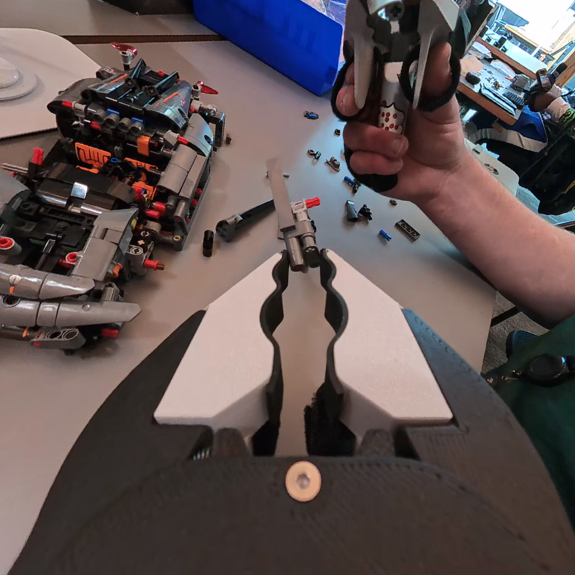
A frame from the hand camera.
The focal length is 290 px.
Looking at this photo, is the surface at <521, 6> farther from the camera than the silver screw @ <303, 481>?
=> Yes
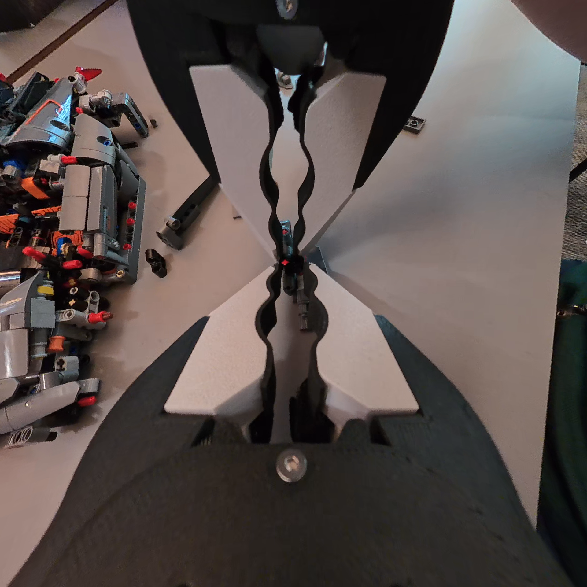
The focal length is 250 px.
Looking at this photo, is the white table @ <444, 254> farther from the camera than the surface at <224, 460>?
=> Yes
